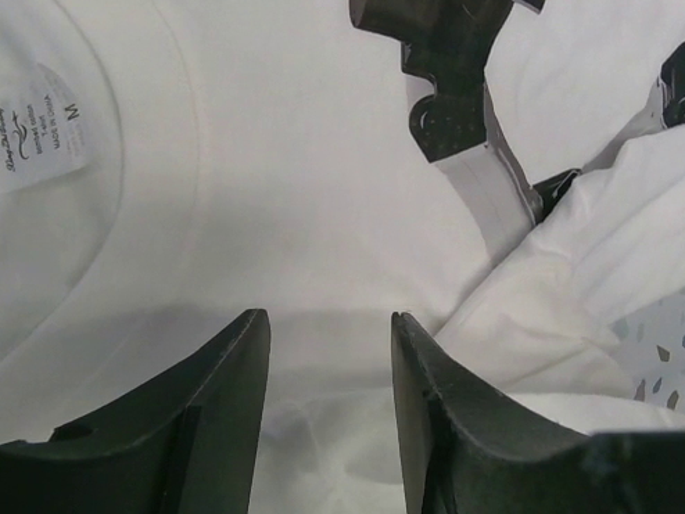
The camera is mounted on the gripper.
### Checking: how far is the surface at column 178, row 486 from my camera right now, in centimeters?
7.1

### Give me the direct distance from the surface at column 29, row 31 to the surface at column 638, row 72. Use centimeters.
28.2

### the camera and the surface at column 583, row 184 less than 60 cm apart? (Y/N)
Y

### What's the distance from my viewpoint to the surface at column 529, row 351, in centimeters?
25.5

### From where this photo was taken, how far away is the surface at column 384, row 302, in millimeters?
219

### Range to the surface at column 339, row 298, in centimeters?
20.8

